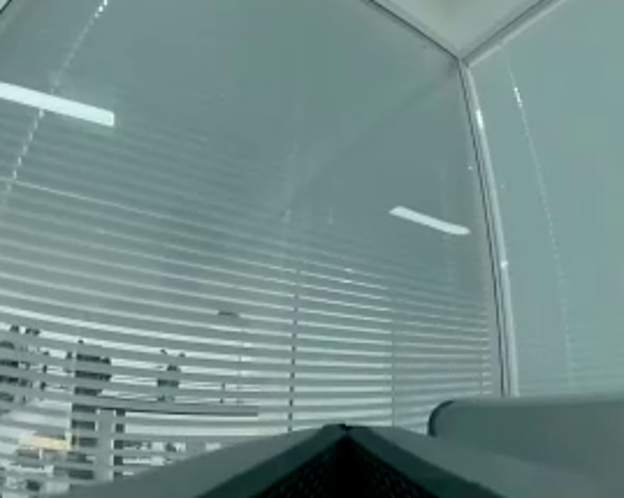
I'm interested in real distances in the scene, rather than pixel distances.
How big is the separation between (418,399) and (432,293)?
0.792 ft

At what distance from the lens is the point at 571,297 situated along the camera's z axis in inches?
27.84

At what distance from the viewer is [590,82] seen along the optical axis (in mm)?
730

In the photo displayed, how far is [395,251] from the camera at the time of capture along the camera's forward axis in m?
0.738

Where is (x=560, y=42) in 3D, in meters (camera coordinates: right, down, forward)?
(0.737, -0.639, 0.822)

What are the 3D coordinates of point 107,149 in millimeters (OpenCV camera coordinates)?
(-315, -153, 497)

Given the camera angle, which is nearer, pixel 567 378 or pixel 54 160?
pixel 54 160

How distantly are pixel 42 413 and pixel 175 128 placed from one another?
46.5 cm

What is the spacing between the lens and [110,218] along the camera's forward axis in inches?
18.70

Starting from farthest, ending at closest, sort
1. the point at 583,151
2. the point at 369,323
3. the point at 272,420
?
1. the point at 583,151
2. the point at 369,323
3. the point at 272,420

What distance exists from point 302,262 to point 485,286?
55.4cm

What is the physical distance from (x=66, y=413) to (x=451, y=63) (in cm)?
144.0

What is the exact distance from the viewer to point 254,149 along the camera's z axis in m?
0.632

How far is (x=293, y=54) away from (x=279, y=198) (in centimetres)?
37.6

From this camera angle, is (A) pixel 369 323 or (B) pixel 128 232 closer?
(B) pixel 128 232

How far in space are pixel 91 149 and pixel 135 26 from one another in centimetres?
28.1

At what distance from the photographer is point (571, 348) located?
0.677 meters

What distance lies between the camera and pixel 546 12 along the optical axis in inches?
34.37

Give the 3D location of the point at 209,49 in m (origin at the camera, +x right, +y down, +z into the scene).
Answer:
(-0.209, -0.398, 0.642)

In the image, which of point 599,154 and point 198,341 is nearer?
point 198,341

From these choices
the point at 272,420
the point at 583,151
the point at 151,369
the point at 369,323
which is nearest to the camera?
the point at 151,369

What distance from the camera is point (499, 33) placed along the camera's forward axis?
1.028m

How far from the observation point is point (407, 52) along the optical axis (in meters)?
1.008
